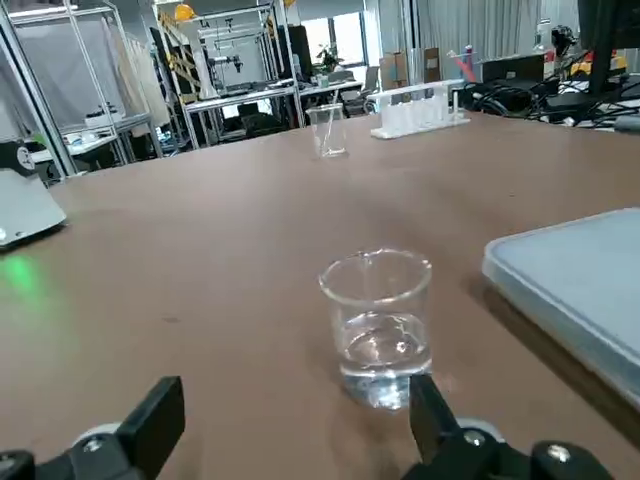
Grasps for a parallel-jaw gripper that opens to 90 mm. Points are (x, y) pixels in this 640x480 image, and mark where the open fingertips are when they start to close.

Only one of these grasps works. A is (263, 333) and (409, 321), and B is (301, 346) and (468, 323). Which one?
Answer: B

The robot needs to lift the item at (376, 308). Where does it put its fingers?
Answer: [[315, 326], [452, 343]]

